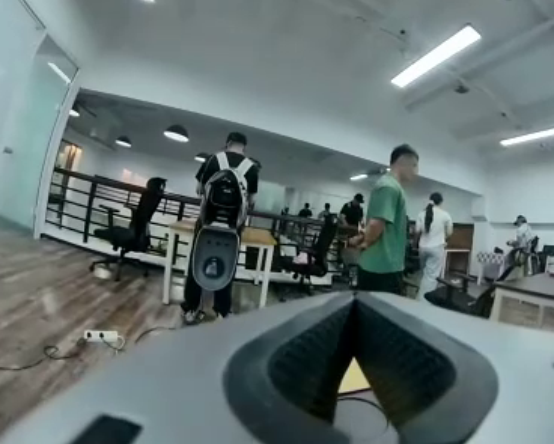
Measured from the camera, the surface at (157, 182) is 2.55 m away.
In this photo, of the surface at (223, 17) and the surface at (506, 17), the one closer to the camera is the surface at (506, 17).
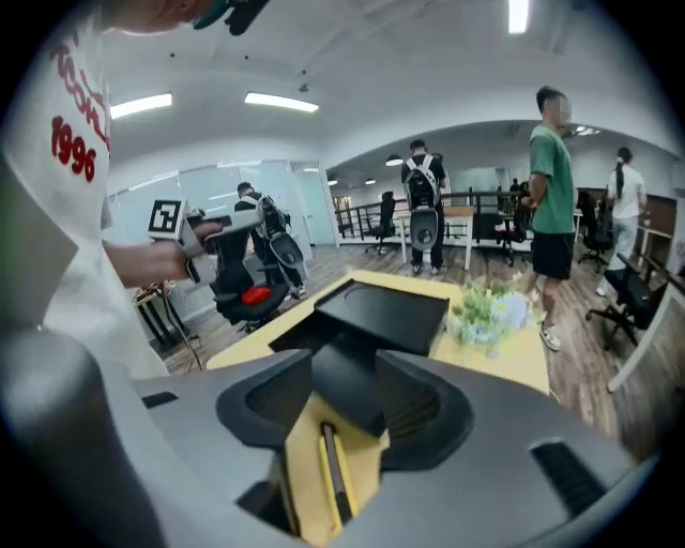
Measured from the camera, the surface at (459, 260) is 2.10 m away.
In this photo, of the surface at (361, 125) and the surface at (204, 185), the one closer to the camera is the surface at (204, 185).
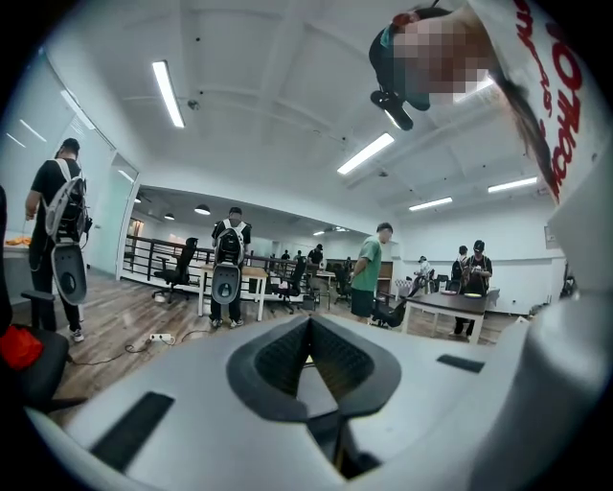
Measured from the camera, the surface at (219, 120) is 2.22 m away.
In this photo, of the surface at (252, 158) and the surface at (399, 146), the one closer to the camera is the surface at (399, 146).
